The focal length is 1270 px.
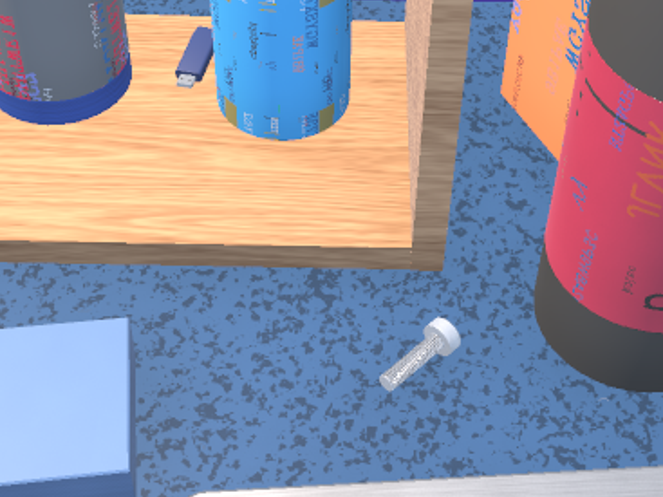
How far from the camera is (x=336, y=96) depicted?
23.07 inches

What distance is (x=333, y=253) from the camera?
0.559 meters

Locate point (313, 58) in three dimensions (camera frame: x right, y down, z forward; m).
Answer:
(-0.008, -0.083, 0.557)

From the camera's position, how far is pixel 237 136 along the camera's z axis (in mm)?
600

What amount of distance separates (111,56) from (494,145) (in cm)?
18.7

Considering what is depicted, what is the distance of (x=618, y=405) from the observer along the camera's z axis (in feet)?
1.702

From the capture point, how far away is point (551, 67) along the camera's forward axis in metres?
0.586

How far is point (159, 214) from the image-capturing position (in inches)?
22.32

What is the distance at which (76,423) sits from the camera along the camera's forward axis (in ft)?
1.587

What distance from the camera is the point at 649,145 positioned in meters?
0.426

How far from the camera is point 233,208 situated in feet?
1.868

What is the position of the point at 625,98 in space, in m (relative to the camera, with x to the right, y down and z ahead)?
(0.099, -0.050, 0.421)

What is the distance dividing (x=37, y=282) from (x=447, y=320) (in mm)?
178

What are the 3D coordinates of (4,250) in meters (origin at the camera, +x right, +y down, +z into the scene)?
(-0.141, 0.000, 0.561)
